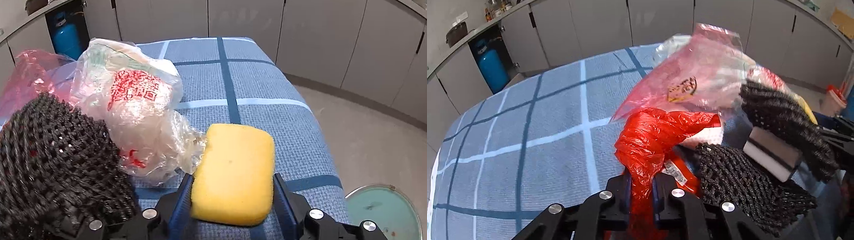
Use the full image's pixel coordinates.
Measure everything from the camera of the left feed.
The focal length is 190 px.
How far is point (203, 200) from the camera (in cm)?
10.6
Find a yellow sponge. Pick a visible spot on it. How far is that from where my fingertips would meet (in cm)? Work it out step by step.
Where the fingertips would meet: at (232, 183), depth ≈ 12.9 cm
Yellow sponge: at (236, 168), depth ≈ 11.7 cm
Ahead = object depth - fingertip depth = 11.7 - 12.9 = -1.2 cm
Right of the fingertips ≈ 0.3 cm
Down from the fingertips ≈ -1.3 cm
Distance = sqrt(ahead^2 + right^2 + down^2) = sqrt((-1.2)^2 + 0.3^2 + (-1.3)^2) = 1.8 cm
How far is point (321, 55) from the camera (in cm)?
90.4
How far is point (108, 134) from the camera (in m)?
0.12
